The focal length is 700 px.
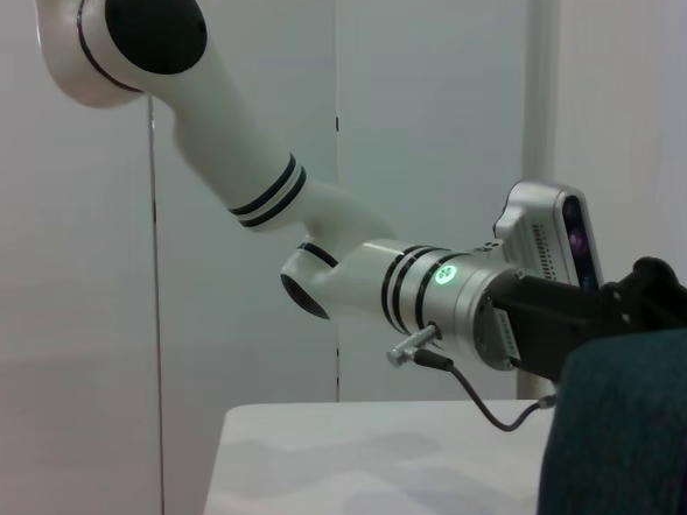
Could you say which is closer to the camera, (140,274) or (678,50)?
(678,50)

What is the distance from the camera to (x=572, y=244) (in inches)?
15.98

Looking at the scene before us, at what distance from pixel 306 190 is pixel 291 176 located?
0.048ft

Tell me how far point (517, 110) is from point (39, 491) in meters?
1.307

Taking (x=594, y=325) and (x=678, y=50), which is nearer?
(x=594, y=325)

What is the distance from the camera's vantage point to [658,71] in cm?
93.4

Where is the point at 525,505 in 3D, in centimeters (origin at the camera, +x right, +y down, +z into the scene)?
(13.8, 18.9, 54.2)

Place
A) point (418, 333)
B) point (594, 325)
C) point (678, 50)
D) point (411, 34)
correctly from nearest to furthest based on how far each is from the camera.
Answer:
point (594, 325) < point (418, 333) < point (678, 50) < point (411, 34)

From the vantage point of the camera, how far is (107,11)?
0.402m

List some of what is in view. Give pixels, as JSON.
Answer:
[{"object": "bag", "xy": [637, 446]}]

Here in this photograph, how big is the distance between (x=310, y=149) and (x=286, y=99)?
114mm

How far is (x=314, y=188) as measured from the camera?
48.7cm

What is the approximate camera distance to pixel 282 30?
1.451m

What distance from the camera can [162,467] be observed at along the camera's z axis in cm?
159.2

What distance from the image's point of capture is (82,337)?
1.542 meters

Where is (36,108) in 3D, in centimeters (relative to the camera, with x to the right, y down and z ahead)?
(-63.6, -30.8, 147.8)

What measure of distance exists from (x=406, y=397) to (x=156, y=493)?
0.601 meters

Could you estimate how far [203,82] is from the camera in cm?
43.6
